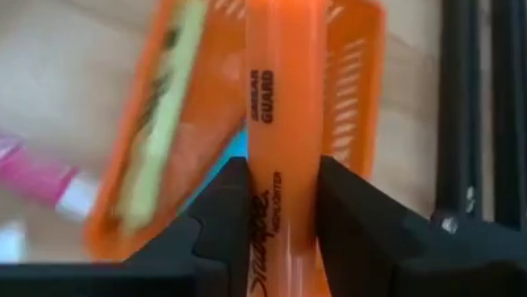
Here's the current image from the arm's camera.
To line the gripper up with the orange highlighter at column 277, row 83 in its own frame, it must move 0.029 m up.
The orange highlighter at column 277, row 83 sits 0.086 m from the camera.
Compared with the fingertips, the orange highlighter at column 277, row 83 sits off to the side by 0.003 m left.
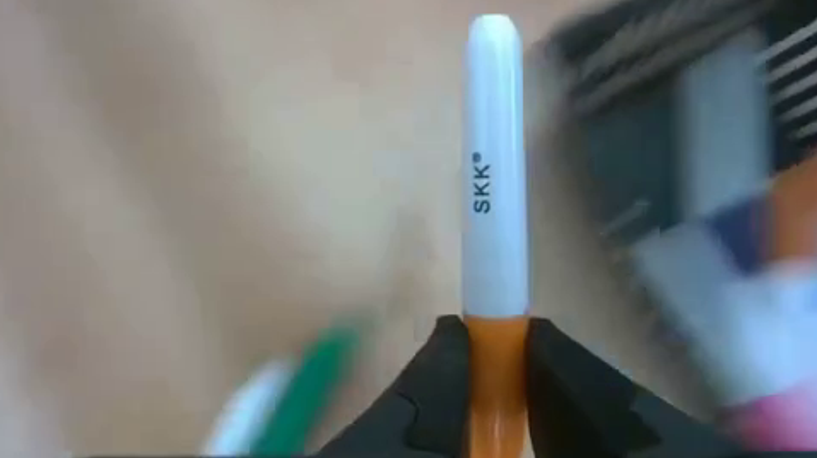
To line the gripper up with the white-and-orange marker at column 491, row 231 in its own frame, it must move 0.023 m up.
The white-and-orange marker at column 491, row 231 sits 0.100 m from the camera.
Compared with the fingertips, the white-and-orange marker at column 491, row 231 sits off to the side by 0.002 m left.
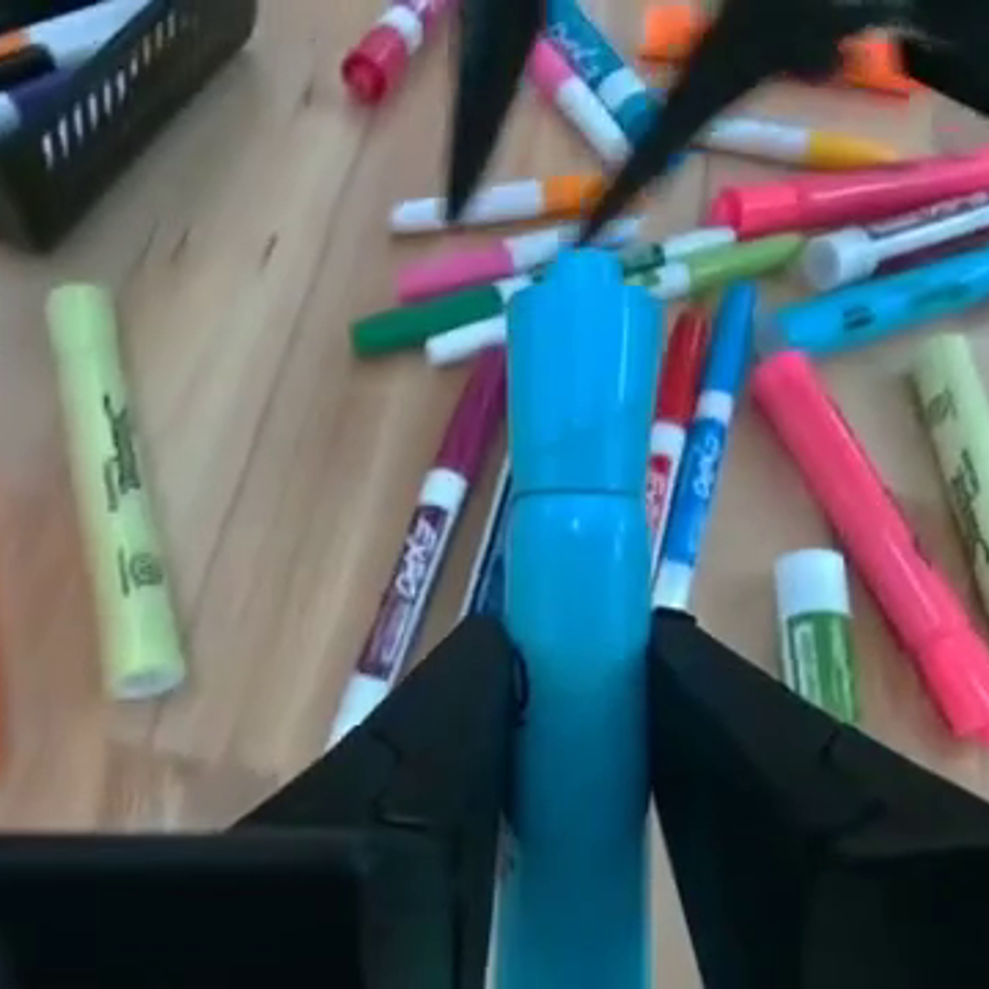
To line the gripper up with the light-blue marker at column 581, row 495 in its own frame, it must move 0.023 m up.
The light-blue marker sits 0.096 m from the camera.
